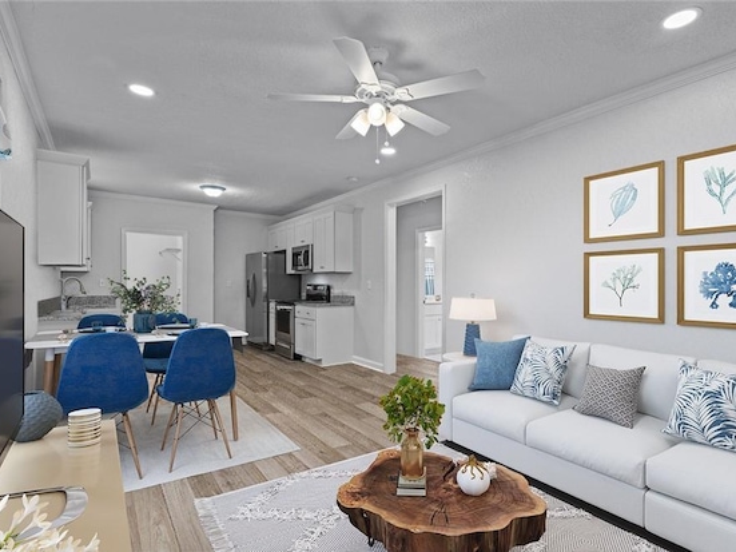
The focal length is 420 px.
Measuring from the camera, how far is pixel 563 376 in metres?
2.85

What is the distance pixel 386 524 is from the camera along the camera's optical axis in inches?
61.8

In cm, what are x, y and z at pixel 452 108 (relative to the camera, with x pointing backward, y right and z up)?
(-335, 67, 133)

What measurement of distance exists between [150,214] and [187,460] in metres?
5.16

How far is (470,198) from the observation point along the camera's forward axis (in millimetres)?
4387

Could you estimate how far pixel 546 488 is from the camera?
251 centimetres

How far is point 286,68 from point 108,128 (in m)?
2.18

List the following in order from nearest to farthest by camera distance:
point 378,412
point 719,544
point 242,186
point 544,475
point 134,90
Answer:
1. point 719,544
2. point 544,475
3. point 134,90
4. point 378,412
5. point 242,186

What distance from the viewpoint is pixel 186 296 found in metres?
7.32

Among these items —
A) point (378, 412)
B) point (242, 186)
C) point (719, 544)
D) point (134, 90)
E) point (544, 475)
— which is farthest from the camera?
point (242, 186)

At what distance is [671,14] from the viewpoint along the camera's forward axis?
2.13m

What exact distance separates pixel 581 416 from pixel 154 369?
330 centimetres

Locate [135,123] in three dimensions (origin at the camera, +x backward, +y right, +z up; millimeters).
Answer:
(-3815, -2032, 1336)

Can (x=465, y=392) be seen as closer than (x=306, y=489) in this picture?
No

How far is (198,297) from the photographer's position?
7447 millimetres

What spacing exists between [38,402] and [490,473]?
189cm

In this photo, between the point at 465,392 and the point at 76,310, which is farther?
the point at 76,310

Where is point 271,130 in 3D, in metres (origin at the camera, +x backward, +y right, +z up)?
(-3.90, -0.87, 1.32)

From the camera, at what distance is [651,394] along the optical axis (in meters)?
2.54

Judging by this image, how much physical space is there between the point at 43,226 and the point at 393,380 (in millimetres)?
3944

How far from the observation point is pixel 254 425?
3.73m

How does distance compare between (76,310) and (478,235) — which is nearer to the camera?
(478,235)

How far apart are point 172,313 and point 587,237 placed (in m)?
3.95
